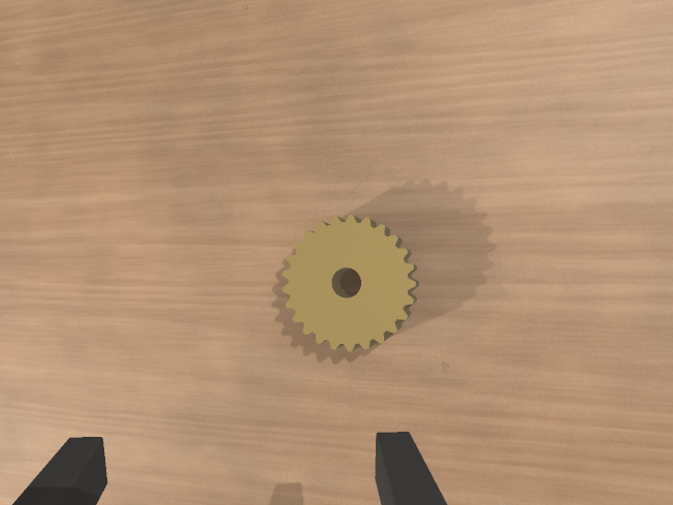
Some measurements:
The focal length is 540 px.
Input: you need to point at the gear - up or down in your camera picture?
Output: up
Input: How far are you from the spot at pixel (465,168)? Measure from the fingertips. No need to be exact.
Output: approx. 0.13 m
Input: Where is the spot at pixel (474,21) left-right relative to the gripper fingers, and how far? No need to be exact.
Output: right 0.08 m
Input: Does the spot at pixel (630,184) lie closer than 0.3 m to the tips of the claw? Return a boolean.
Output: true
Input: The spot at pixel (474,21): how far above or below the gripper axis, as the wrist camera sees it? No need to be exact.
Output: up 0.11 m
